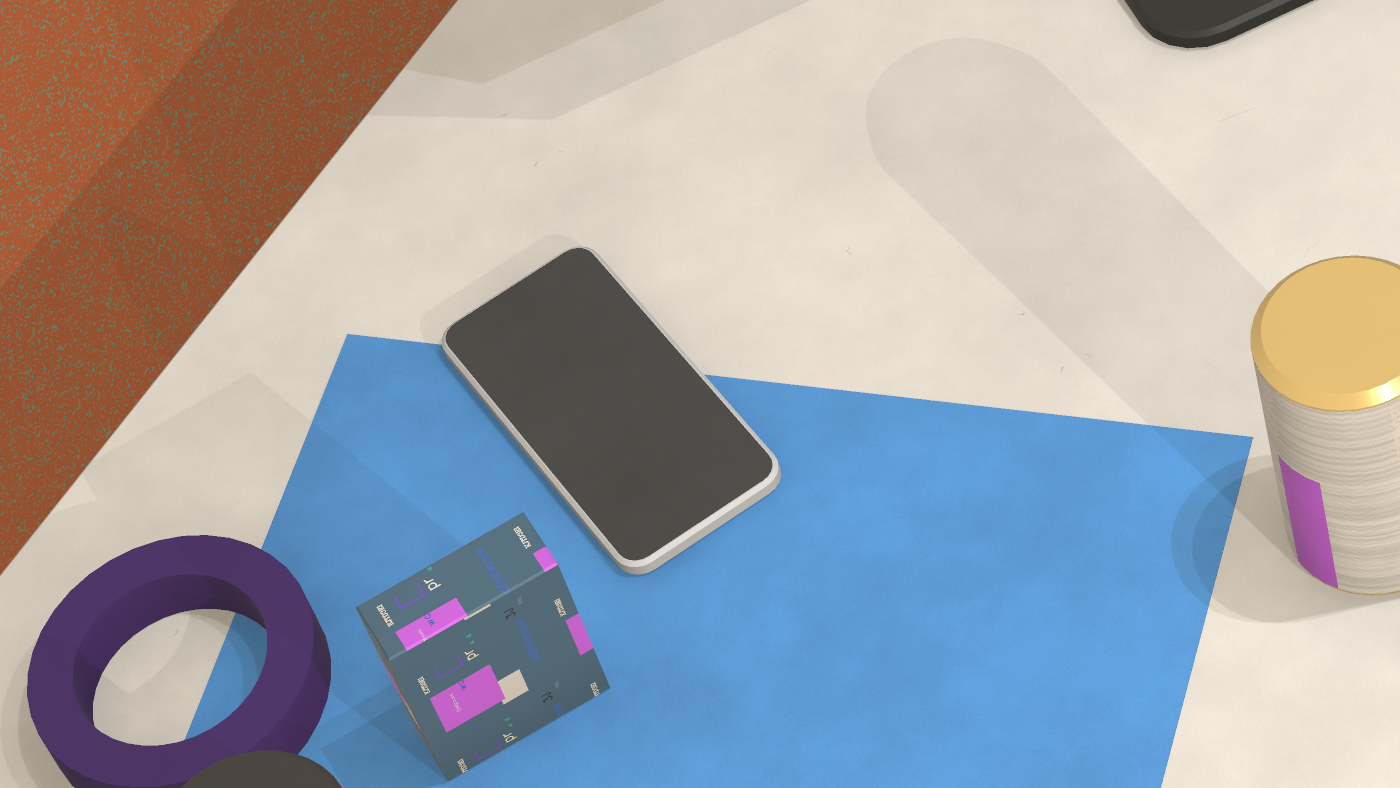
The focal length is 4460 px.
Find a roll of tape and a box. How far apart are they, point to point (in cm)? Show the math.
Roll of tape: at (152, 598), depth ≈ 170.2 cm
Box: at (484, 646), depth ≈ 159.6 cm
Difference in the image plane ≈ 13.2 cm
Depth difference = 170.2 - 159.6 = 10.6 cm
Straight-line distance = √(difference in the image plane² + depth difference²) = √(13.2² + 10.6²) = 16.9 cm
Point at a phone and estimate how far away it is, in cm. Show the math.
Pixel: (611, 410)
Edge pixels: (538, 467), (681, 350)
Apparent span = √((681 - 538)² + (467 - 350)²) = 185 px
Physical span ≈ 7.3 cm
Depth = focal length × physical span / apparent span = 4460 × 7.3 / 185 = 176.0 cm
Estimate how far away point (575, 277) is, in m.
1.759
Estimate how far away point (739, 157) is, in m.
1.789
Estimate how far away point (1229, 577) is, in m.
1.621
